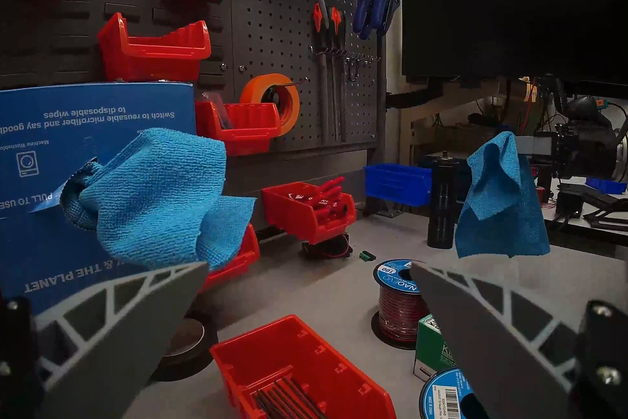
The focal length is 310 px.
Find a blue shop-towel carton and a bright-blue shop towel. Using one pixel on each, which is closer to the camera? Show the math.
Blue shop-towel carton: at (33, 146), depth ≈ 19.7 cm
Bright-blue shop towel: at (499, 200), depth ≈ 38.9 cm
Comparison: 19.7 < 38.9
Closer to the camera: blue shop-towel carton
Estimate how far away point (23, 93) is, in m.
0.185
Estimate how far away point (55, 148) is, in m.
0.208
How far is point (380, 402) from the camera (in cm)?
24.2
